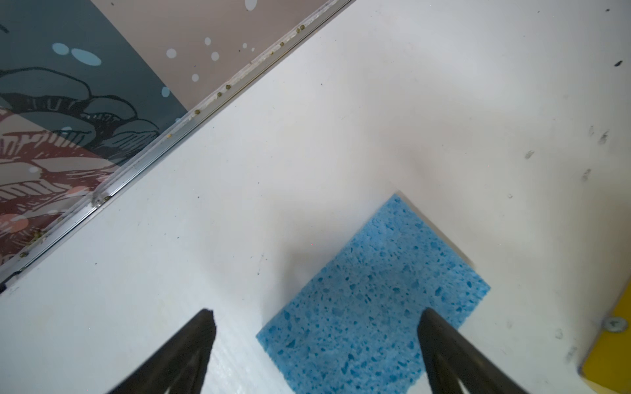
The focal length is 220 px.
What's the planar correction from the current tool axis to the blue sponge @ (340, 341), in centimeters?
1.8 centimeters right, 5.3 centimeters down
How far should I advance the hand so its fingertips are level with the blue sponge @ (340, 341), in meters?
roughly 0.024 meters
